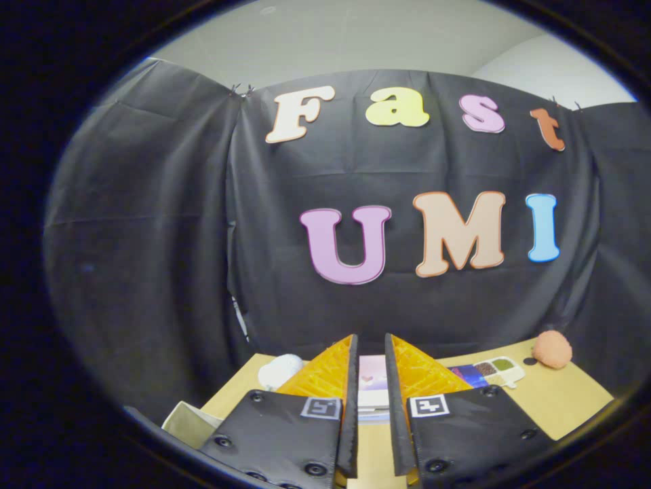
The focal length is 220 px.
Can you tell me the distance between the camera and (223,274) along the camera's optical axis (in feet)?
2.716

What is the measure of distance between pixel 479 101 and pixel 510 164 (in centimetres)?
32.2

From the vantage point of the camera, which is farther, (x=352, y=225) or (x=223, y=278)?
(x=223, y=278)

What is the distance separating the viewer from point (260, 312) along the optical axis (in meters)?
0.860

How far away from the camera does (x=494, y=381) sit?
1.145 ft

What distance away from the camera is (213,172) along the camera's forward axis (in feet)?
2.476

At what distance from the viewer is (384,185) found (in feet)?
2.202

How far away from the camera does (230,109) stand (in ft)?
2.412

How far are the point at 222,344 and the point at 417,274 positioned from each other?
80.8cm

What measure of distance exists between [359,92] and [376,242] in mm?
667

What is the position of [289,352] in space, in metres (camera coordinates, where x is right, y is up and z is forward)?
(-0.178, -0.514, 0.842)

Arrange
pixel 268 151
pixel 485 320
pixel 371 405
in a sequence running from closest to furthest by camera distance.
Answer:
pixel 371 405
pixel 485 320
pixel 268 151

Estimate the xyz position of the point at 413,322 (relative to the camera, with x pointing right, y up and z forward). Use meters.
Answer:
(0.302, -0.322, 0.701)

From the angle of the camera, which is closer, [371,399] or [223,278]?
[371,399]

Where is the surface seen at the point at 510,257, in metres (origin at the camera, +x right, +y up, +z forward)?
(0.628, -0.044, 0.573)

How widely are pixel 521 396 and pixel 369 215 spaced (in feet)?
2.538

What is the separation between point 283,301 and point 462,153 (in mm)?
898

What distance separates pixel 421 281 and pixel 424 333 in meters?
0.240

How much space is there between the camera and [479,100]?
0.522 metres

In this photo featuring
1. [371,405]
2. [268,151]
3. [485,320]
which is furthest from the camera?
[268,151]

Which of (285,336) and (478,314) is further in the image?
(285,336)

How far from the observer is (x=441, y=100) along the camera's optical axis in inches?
22.55

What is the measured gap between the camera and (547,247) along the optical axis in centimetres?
51.3
